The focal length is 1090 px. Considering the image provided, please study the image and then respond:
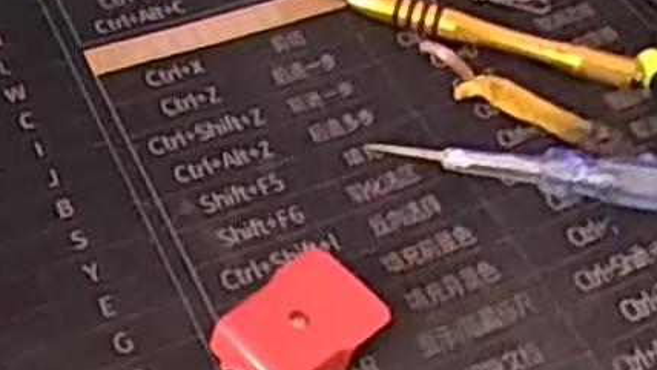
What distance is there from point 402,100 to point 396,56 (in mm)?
18

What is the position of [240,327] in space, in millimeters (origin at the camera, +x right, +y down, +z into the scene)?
(-22, 36, 270)

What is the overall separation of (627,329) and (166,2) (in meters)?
0.174

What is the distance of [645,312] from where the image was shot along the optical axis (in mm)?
299

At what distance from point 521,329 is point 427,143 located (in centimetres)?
6.5

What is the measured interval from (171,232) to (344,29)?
97mm

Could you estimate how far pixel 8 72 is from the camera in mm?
327

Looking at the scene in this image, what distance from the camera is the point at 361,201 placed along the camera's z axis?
1.022 feet

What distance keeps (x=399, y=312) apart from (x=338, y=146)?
2.31 inches

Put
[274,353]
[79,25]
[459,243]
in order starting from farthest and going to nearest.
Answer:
[79,25], [459,243], [274,353]

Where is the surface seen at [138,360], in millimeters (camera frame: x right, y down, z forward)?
(-48, 45, 275)

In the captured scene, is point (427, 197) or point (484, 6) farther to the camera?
point (484, 6)

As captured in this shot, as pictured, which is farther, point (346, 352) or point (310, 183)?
point (310, 183)

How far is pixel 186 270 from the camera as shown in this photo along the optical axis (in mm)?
291

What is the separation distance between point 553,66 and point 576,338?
95mm

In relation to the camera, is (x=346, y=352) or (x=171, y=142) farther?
(x=171, y=142)

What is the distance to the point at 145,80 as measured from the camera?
0.331 metres

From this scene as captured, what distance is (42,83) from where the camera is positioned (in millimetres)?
325

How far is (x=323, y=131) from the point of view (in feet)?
1.076

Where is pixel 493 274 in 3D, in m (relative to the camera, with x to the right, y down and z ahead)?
(0.045, 0.024, 0.301)

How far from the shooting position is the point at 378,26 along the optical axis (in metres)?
0.355

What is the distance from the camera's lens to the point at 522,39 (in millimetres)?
346

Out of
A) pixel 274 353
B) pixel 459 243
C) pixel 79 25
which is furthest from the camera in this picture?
pixel 79 25
